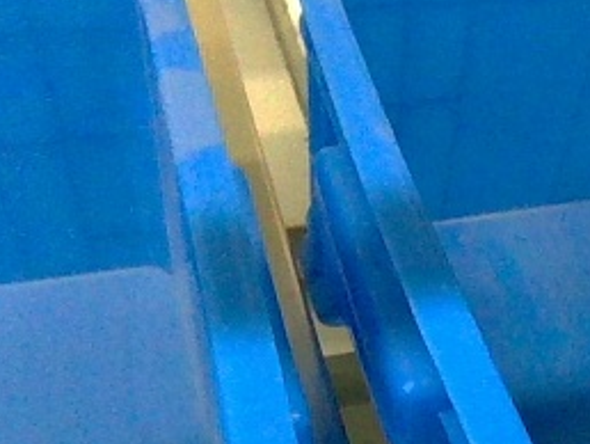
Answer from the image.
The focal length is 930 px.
Which is closer to the camera if you compare pixel [113, 8] and pixel [229, 291]?
pixel [229, 291]
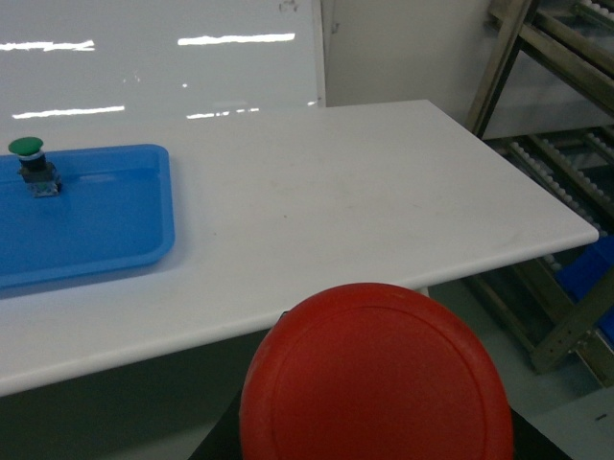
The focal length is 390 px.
Which is closer to the camera if you compare pixel [346, 398] and pixel [476, 112]?
pixel [346, 398]
